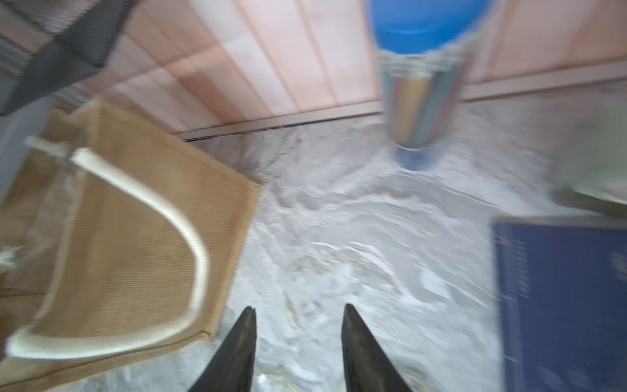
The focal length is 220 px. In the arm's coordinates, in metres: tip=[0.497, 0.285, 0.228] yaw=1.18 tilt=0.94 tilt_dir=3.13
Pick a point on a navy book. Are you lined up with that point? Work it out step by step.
Navy book: at (560, 266)
Spot straight below the gripper: (380, 300)
Error right in the picture: about 0.165 m
Error up in the picture: about 0.031 m
Picture right, in the arm's axes = (cos(yaw), sin(yaw)) = (cos(1.18), sin(1.18)) = (0.381, 0.925)
Picture up, in the arm's axes = (-sin(yaw), cos(yaw)) = (-0.925, 0.381)
Move = error right * picture right + error up * picture up = 0.165 * (0.381, 0.925) + 0.031 * (-0.925, 0.381) = (0.034, 0.164) m
New position = tip + move = (0.497, 0.285) + (0.034, 0.164) = (0.531, 0.449) m
Distance to move = sqrt(0.034^2 + 0.164^2) = 0.167 m
Lined up (within 0.02 m)? 0.167 >= 0.02, so no
